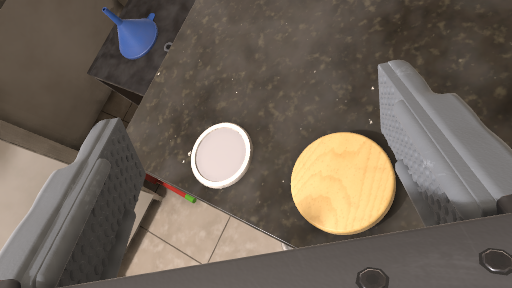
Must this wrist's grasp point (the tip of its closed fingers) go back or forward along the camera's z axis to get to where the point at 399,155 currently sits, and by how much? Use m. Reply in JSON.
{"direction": "back", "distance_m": 0.021}

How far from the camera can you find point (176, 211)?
60.86 inches

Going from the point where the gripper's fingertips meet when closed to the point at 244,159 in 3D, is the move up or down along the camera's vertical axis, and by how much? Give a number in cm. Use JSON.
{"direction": "down", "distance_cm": 2.6}

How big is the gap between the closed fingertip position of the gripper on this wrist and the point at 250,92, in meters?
0.34

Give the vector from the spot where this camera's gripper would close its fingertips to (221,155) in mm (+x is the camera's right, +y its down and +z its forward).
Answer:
(-39, 22, 321)

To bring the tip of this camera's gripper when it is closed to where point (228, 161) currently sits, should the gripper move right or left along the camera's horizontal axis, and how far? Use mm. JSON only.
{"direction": "left", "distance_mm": 31}

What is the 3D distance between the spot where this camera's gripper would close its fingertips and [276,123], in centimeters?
31.1

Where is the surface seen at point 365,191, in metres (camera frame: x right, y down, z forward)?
(0.101, 0.044, 0.373)

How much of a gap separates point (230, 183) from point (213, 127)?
0.08 m

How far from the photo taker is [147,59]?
98.6 cm

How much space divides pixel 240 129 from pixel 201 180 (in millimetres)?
75

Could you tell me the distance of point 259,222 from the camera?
1.414ft

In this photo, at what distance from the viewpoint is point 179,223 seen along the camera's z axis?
59.96 inches

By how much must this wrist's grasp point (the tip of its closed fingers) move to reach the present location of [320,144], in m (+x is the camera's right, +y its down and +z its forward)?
(0.066, 0.008, 0.252)

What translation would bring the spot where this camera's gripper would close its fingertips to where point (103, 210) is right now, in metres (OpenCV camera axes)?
(-0.046, 0.028, -0.030)

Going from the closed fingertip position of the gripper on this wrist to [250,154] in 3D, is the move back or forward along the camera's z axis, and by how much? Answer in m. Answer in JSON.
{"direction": "forward", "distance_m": 0.305}

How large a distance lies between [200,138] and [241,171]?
74mm

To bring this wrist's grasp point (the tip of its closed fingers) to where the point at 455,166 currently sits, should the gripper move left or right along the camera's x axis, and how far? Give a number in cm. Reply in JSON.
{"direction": "right", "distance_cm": 4.6}

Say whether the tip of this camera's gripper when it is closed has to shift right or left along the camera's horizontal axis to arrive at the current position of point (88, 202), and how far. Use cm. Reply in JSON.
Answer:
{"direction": "left", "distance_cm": 4.5}

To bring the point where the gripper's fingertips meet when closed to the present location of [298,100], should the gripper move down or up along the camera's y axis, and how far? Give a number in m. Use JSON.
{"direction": "up", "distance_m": 0.042}
